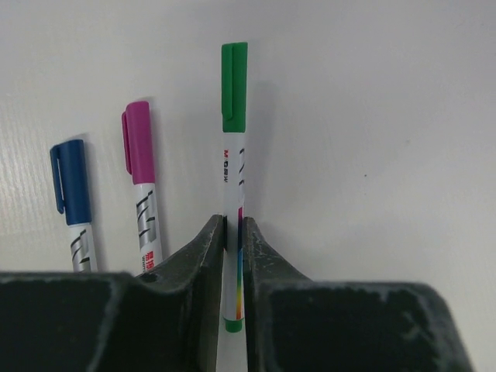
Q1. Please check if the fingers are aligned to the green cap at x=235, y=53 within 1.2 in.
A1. no

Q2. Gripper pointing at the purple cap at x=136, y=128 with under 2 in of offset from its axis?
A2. no

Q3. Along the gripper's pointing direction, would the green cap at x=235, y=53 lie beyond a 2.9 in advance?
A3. no

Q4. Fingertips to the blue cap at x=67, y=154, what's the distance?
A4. about 3.7 in

